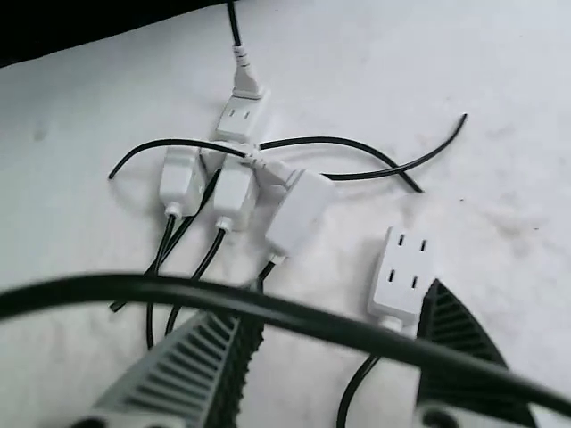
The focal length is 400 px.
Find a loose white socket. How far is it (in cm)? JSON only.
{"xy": [401, 272], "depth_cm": 21.0}
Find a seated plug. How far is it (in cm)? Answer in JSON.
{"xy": [246, 80], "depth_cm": 28.4}
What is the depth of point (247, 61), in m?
0.274
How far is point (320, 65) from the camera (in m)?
0.334
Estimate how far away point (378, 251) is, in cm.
24.0
